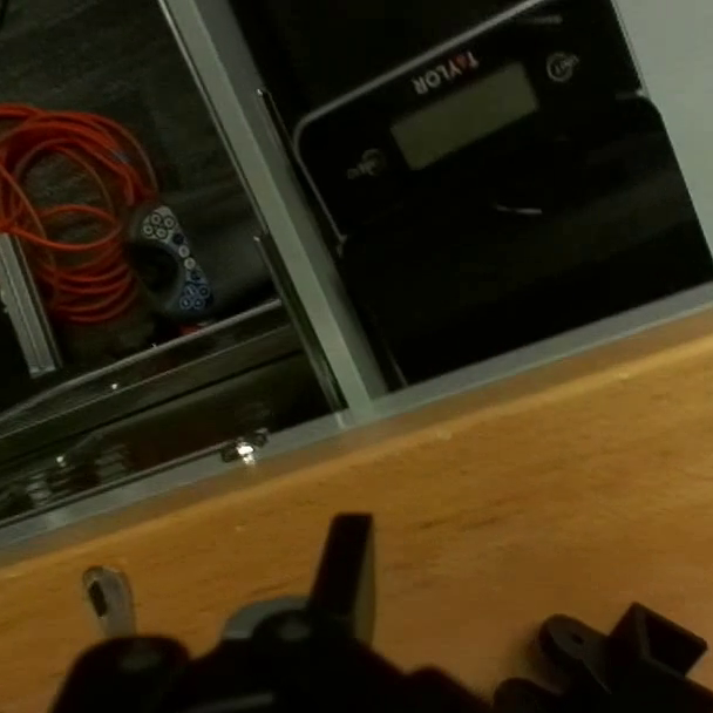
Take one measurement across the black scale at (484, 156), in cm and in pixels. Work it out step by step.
Actual size ≈ 15.1 cm
Opposite edges: (310, 200), (639, 82)
Size in pixels = √((639 − 310)² + (200 − 82)²) = 350 px
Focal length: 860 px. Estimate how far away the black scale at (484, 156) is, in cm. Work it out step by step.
Distance from the camera = focal length × actual size ÷ size in pixels = 860 × 15.1 ÷ 350 = 37.1 cm
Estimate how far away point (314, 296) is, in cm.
38.9
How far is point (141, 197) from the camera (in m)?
1.246
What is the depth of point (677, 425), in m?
0.287
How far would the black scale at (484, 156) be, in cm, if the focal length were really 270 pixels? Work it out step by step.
Distance from the camera = focal length × actual size ÷ size in pixels = 270 × 15.1 ÷ 350 = 11.6 cm
